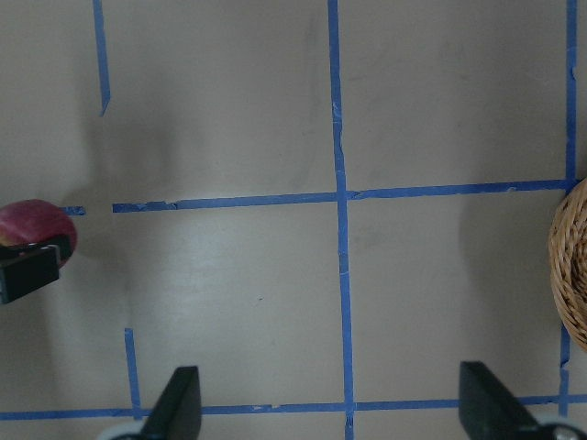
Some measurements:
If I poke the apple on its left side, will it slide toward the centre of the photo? Yes
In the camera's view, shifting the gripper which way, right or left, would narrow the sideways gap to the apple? Left
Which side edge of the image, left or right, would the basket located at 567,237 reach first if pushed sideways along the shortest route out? Right
